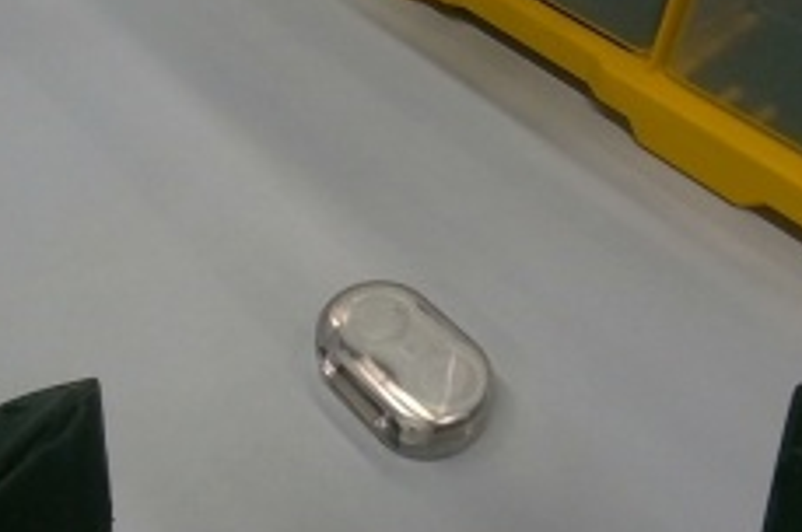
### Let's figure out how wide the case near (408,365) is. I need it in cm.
~4.3 cm

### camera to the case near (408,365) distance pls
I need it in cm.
~23.7 cm

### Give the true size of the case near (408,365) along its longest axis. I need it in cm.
~6.4 cm

